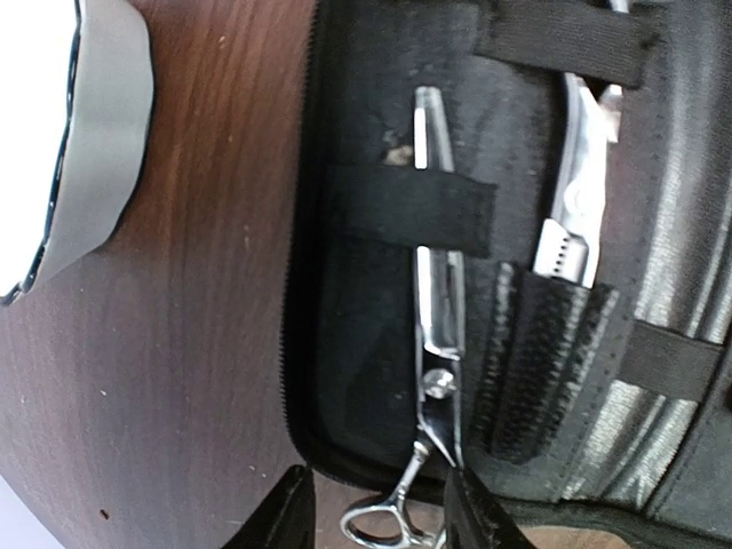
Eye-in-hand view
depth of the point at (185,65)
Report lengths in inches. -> 4 inches
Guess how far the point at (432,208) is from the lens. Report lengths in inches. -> 3 inches
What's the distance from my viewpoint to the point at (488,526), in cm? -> 6 centimeters
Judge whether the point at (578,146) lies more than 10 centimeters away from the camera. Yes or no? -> No
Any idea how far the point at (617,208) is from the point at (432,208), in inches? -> 2 inches
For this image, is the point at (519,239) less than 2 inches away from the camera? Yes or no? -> No
